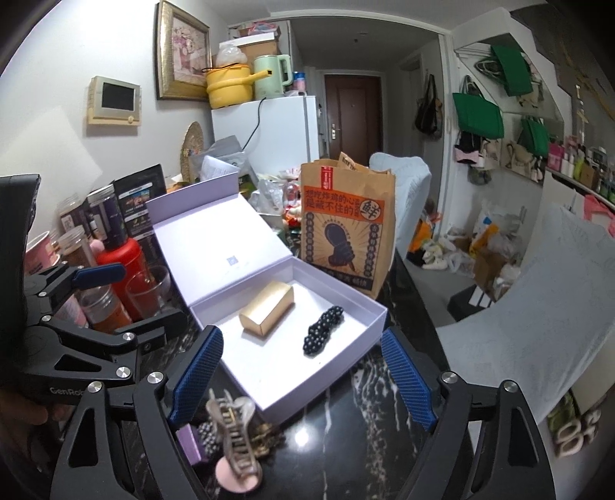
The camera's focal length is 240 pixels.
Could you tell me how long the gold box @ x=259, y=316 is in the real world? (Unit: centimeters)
It's about 10 cm long.
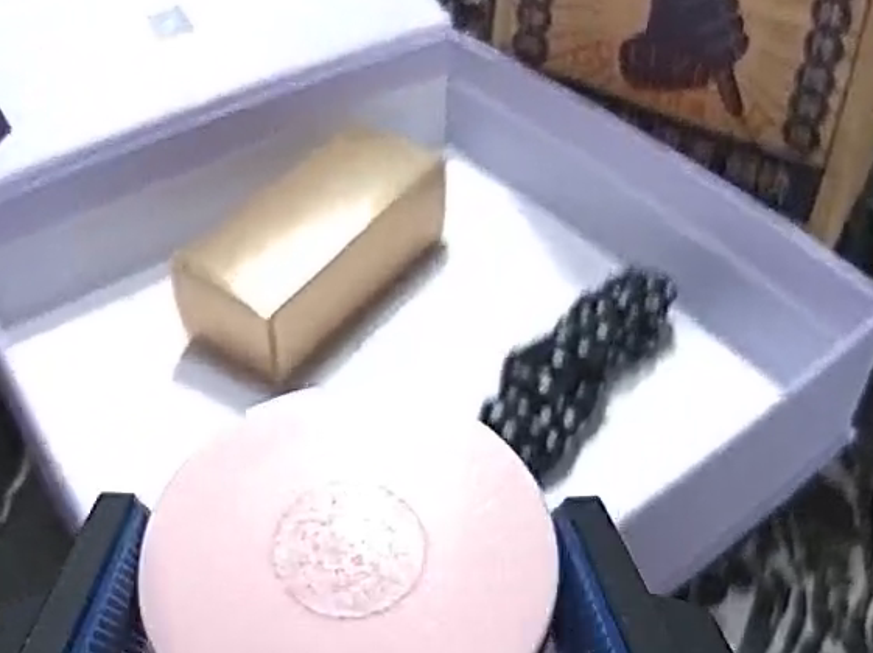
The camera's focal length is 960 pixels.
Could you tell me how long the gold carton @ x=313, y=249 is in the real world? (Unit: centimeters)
It's about 11 cm long.
